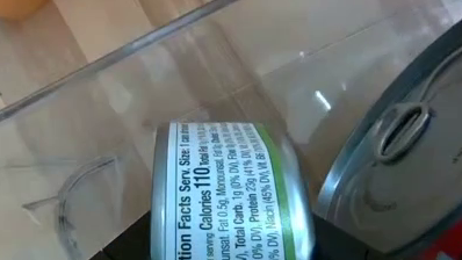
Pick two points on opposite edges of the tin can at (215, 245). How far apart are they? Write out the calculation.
Actual size ≈ 3.1 cm
Edges: (151, 245), (311, 245)
Apparent size = 311 − 151 = 160 px
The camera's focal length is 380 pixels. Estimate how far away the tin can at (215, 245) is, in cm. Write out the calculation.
Depth = focal length × actual size / apparent size = 380 × 3.1 / 160 = 7.4 cm
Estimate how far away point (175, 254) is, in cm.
7.0
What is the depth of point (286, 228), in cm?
7.3
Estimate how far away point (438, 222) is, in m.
0.08
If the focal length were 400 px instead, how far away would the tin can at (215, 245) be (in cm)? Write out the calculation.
Depth = focal length × actual size / apparent size = 400 × 3.1 / 160 = 7.8 cm
